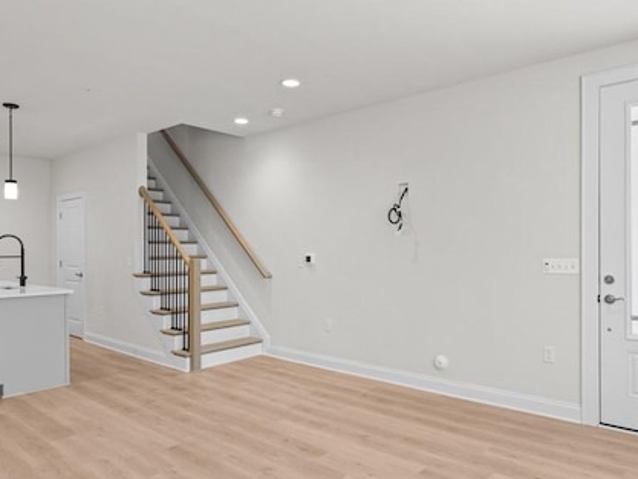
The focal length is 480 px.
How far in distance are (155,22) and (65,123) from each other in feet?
9.87

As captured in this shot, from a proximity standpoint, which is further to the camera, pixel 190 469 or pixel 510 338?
pixel 510 338

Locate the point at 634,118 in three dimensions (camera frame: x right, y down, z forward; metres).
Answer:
(2.15, -0.82, 3.31)

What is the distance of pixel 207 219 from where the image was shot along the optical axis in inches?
265

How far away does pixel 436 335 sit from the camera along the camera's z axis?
4.24 metres

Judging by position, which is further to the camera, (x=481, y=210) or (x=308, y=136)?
(x=308, y=136)

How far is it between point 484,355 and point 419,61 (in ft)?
7.80

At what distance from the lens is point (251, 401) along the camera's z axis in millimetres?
4055

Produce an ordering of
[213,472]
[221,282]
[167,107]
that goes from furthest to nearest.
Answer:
[221,282] → [167,107] → [213,472]

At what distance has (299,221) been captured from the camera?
5471 millimetres

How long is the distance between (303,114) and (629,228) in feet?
10.3

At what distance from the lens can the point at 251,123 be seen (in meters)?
5.43

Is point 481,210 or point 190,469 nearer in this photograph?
point 190,469

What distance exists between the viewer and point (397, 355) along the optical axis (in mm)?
4528

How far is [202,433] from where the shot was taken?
3.35 metres

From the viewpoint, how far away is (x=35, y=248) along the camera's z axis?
24.3 ft

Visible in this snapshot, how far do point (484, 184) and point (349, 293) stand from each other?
5.70ft

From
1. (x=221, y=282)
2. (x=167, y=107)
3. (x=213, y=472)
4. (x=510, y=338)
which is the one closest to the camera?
(x=213, y=472)

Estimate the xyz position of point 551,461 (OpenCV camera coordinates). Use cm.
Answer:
(140, 133, 286)

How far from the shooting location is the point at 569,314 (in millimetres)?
3529

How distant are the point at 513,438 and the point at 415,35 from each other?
2758 millimetres

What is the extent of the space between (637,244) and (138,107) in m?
4.47

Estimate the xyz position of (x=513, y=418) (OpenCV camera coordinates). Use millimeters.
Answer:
(1456, 1342, 3576)
